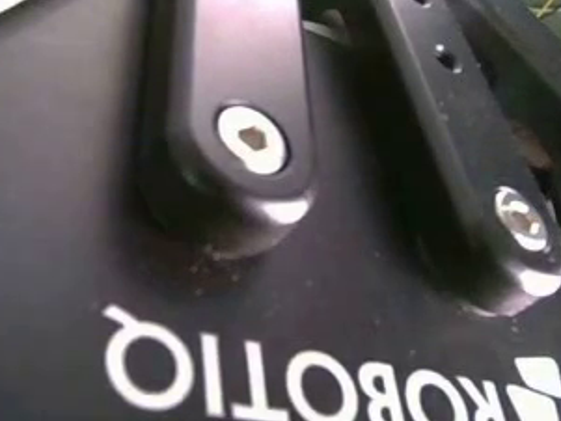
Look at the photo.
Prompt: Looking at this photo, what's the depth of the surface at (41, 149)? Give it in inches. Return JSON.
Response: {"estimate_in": 2.7}

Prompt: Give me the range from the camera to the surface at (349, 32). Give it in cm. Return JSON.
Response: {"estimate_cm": 11.0}

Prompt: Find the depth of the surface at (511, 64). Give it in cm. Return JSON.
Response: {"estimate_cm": 12.6}

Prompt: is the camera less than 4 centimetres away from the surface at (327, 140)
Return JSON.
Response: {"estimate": false}

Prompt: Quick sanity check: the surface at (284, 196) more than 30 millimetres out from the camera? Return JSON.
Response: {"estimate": true}

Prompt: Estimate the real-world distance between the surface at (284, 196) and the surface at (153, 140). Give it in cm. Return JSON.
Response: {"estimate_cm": 1.4}

